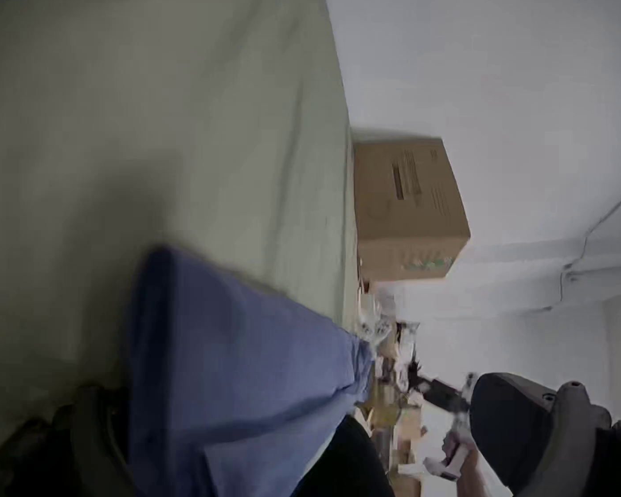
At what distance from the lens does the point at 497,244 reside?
1996 millimetres

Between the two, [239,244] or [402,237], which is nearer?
[239,244]

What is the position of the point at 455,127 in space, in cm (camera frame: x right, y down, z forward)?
(72.9, -63.4, 106.1)

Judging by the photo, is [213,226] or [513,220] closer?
[213,226]

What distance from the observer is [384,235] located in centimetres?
98.3

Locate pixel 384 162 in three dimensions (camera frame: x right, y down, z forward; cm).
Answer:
(35.7, -42.4, 115.1)

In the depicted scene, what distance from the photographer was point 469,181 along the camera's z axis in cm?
138.6

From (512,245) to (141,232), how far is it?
9.182 ft

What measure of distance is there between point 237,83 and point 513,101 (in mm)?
1348

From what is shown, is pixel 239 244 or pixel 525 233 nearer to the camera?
pixel 239 244

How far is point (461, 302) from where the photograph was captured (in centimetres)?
284.8

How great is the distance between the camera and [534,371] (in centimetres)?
238.5

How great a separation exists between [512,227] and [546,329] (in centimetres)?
250.5

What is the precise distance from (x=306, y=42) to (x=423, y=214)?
2.769ft

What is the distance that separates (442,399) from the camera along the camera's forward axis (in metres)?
0.353

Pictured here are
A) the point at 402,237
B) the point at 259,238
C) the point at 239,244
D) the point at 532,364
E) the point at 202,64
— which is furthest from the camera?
the point at 532,364

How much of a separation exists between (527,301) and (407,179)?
321.6cm

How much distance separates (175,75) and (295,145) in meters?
0.199

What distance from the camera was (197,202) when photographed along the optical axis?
113mm

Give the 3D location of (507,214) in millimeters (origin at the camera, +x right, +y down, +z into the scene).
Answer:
(1552, -289, 1587)

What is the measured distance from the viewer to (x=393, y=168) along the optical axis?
3.691 feet

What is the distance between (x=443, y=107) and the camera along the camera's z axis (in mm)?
970

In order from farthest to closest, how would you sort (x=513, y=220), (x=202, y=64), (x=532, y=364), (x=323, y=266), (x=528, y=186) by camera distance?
(x=532, y=364) → (x=513, y=220) → (x=528, y=186) → (x=323, y=266) → (x=202, y=64)
